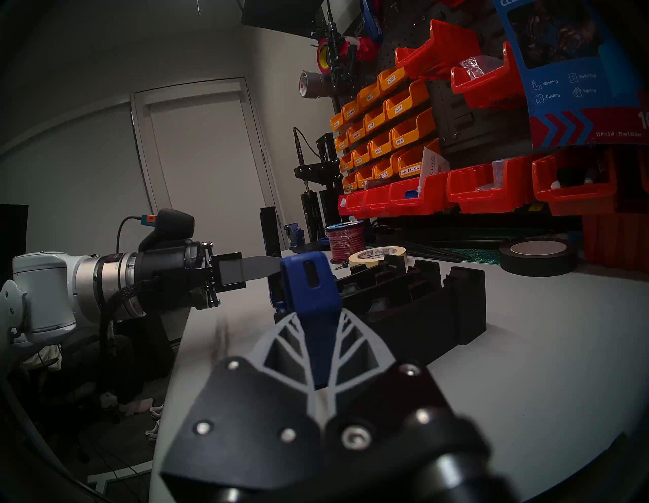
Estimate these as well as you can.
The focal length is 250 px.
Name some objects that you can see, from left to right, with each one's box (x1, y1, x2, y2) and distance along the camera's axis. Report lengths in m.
white door: [135, 81, 275, 256], 2.145 m
red wire spool: [325, 221, 365, 263], 0.562 m
red plastic bin: [338, 194, 352, 216], 0.800 m
beige masking tape roll: [349, 246, 406, 268], 0.533 m
red plastic bin: [365, 185, 392, 217], 0.628 m
orange plastic bin: [368, 131, 392, 159], 0.710 m
orange plastic bin: [385, 79, 429, 120], 0.529 m
red plastic bin: [389, 172, 454, 216], 0.455 m
orange plastic bin: [390, 108, 436, 149], 0.616 m
red plastic bin: [395, 20, 482, 80], 0.358 m
green cutting mat: [441, 248, 500, 264], 0.400 m
red plastic bin: [446, 155, 540, 213], 0.309 m
red plastic bin: [450, 41, 527, 109], 0.289 m
black tape roll: [500, 238, 577, 277], 0.278 m

